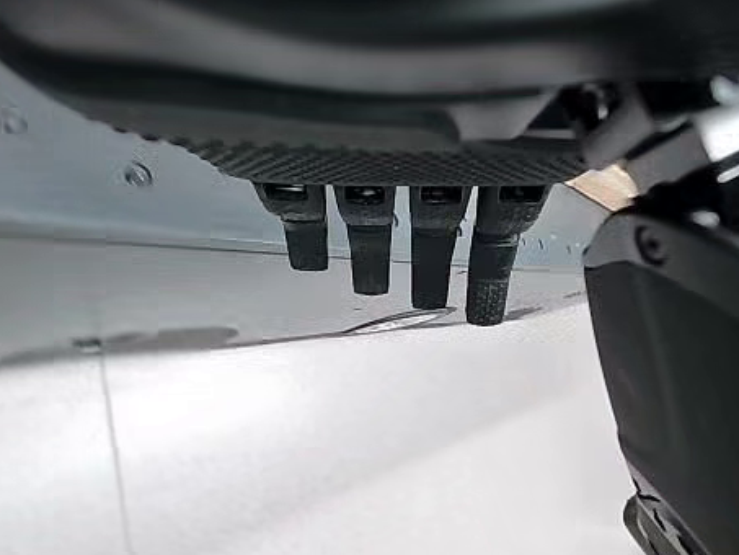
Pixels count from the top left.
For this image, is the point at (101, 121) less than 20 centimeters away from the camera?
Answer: Yes
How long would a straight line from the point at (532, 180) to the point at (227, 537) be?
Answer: 65.9 centimeters
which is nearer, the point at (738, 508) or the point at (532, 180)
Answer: The point at (738, 508)
